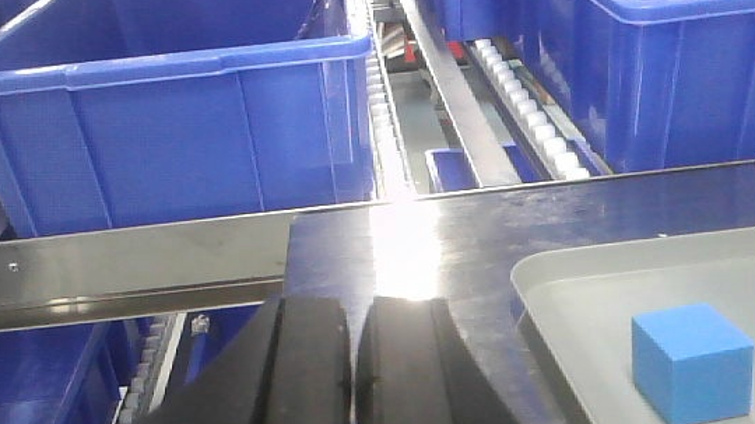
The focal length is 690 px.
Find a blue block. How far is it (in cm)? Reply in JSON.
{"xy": [694, 356], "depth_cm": 29.0}
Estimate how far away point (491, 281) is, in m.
0.443
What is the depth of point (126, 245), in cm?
62.8
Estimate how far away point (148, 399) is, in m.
1.245
